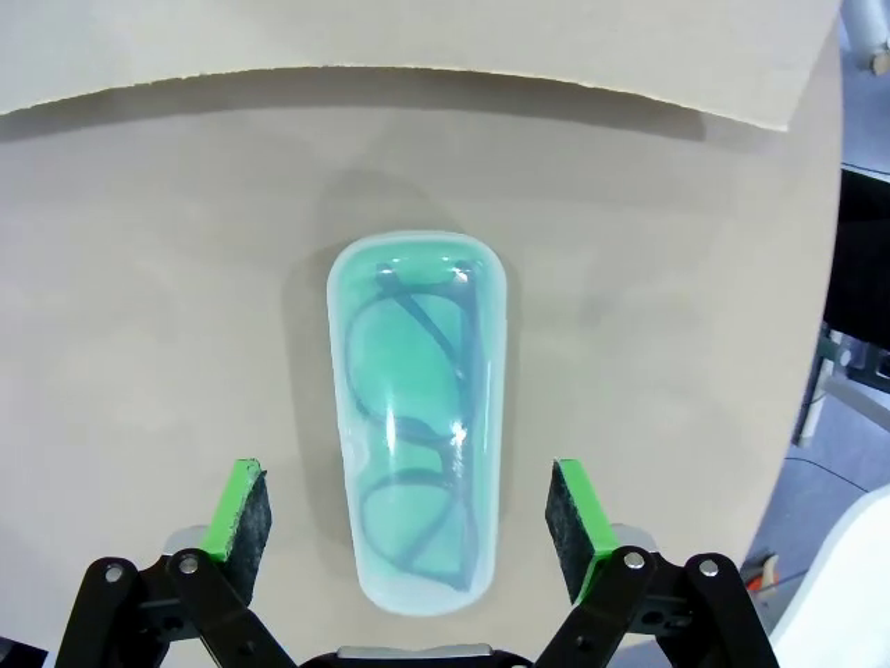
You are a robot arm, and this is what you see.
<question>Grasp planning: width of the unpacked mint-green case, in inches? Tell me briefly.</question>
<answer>I'd put it at 2.6 inches.</answer>
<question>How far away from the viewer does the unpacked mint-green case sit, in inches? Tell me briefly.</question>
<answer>7.5 inches from the camera.</answer>
